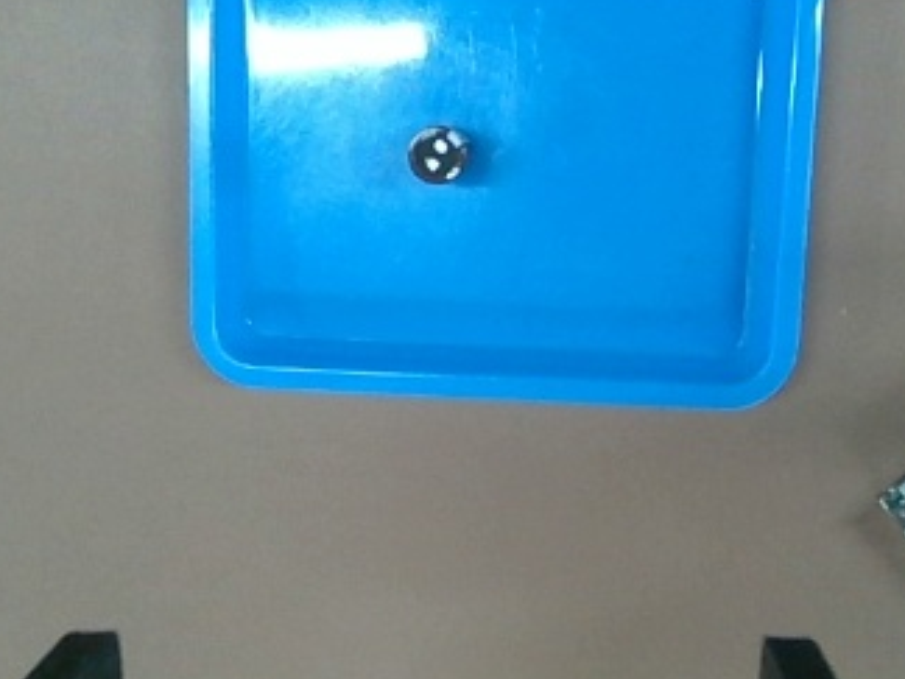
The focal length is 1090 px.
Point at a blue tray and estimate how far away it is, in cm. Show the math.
Position in the image: (615, 54)
Edges: (191, 143), (811, 159)
Apparent size = sqrt((811 - 191)^2 + (159 - 143)^2) = 620 px
Real size: about 33.2 cm
Depth = focal length * real size / apparent size = 1090 * 33.2 / 620 = 58.4 cm
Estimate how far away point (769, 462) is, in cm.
62.9
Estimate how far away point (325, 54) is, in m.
0.600
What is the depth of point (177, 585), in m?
0.654
